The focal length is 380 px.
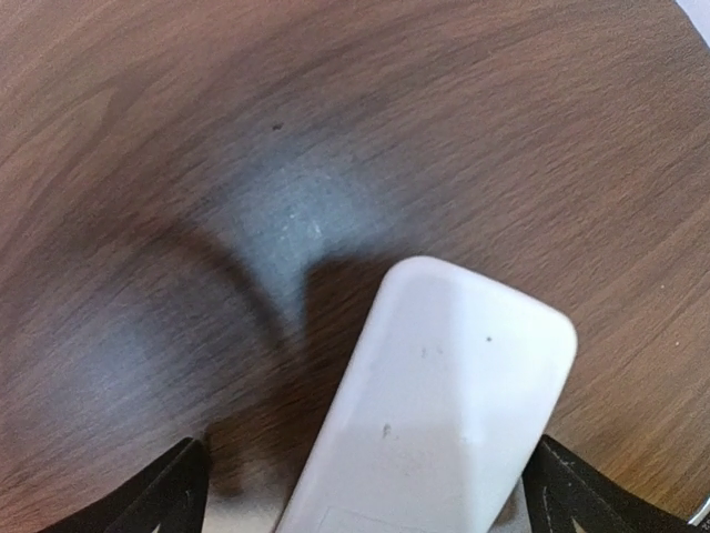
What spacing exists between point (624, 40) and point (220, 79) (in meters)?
0.15

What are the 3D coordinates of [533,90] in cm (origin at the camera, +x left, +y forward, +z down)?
(-5.6, 10.4, -5.6)

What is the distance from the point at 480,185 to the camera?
101 millimetres

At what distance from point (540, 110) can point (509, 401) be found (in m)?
0.09

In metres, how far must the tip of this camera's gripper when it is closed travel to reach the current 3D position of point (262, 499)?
0.03

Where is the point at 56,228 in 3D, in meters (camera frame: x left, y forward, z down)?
(0.100, 0.095, -0.012)

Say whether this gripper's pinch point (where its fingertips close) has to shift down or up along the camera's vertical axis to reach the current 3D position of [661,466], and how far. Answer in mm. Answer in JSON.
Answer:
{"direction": "down", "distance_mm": 26}

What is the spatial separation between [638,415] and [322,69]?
15.6 cm

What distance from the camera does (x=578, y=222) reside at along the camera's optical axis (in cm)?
10.2

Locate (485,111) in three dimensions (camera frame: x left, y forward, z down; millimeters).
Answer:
(-38, 103, -46)

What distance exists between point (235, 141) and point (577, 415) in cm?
13.3

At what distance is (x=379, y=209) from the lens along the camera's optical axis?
0.10 m

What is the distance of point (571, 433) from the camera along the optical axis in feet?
0.33

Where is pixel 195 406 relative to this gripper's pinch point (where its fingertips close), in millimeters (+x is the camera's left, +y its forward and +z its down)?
(48, 3, -14)

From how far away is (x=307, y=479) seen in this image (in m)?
0.08

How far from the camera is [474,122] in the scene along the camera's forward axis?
4.03 inches

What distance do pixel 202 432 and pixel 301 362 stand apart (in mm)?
37

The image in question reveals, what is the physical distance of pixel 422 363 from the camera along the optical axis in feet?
0.26

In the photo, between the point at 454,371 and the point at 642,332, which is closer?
the point at 454,371

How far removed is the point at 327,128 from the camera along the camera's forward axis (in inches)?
3.95

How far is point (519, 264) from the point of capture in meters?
0.10

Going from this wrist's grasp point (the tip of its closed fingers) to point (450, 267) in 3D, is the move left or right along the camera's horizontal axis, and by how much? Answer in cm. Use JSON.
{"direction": "right", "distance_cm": 1.9}

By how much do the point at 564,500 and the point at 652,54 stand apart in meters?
0.17
